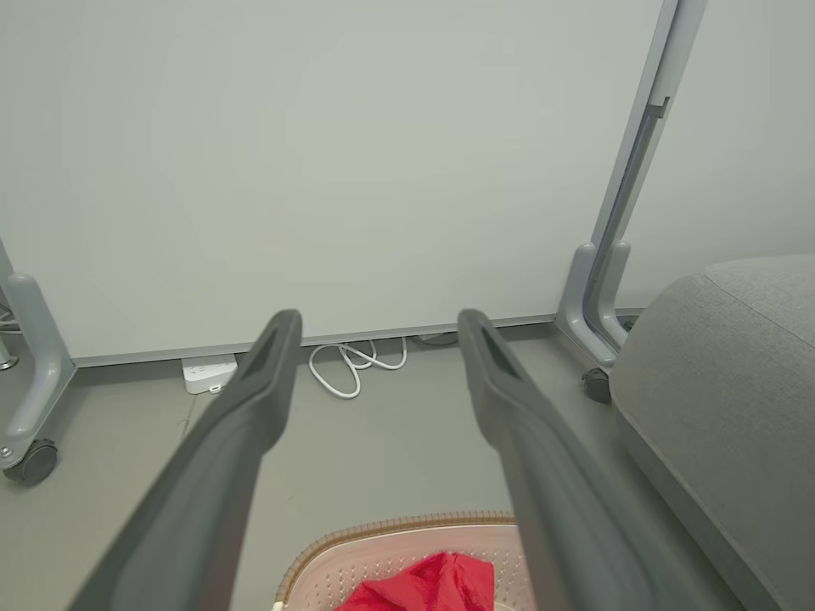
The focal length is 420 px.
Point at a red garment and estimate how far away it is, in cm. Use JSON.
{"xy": [448, 584], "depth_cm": 38.2}
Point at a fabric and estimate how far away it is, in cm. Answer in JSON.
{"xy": [772, 380], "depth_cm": 39.5}
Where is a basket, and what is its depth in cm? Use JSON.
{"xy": [365, 552], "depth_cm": 40.6}
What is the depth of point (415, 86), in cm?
58.4
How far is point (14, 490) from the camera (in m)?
0.56
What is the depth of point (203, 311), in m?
0.70
